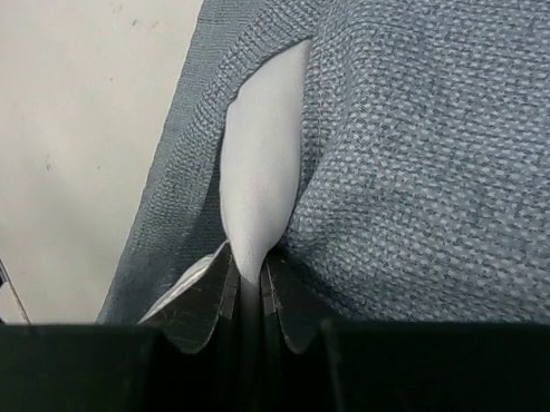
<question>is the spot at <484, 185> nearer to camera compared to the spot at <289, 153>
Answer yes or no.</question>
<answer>yes</answer>
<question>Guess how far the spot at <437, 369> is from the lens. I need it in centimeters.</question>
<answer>3.1 cm</answer>
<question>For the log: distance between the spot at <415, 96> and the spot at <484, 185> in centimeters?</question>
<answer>3.5 cm</answer>
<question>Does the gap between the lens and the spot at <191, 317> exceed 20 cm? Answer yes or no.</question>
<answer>no</answer>
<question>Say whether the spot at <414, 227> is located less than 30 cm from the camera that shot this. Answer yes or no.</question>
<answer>yes</answer>
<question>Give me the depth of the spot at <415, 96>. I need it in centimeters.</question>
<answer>13.8 cm</answer>
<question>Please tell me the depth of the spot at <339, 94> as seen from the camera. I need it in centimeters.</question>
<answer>14.8 cm</answer>
